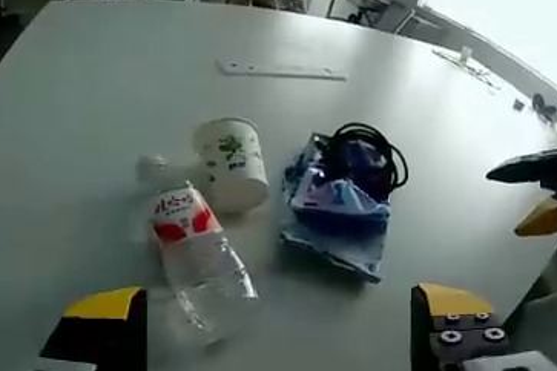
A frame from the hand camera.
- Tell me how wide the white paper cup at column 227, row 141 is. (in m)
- 0.059 m
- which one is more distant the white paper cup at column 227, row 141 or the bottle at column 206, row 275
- the white paper cup
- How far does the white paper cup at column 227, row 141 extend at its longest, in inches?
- 3.8 in
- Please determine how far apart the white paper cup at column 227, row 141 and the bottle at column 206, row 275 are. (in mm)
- 139 mm
